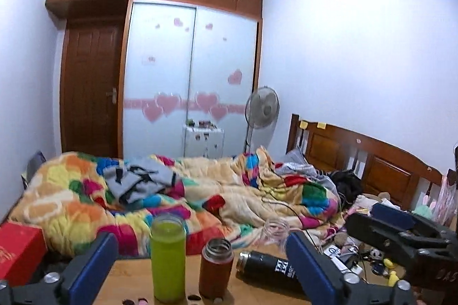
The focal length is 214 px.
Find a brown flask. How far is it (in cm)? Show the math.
Pixel: (216, 268)
Endpoints: (200, 267), (231, 270)
Size in pixels = sqrt((231 - 200)**2 + (270 - 267)**2) = 31 px
Actual size ~ 5.6 cm
Distance from the camera = focal length * actual size / size in pixels = 214 * 5.6 / 31 = 38.7 cm
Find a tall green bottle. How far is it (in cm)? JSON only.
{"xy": [167, 260], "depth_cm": 32.8}
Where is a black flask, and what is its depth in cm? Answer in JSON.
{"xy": [268, 270], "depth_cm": 41.2}
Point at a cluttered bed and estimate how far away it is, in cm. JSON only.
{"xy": [167, 199], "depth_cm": 86.5}
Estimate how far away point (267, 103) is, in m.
1.927
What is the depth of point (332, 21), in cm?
116.0
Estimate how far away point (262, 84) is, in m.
2.277
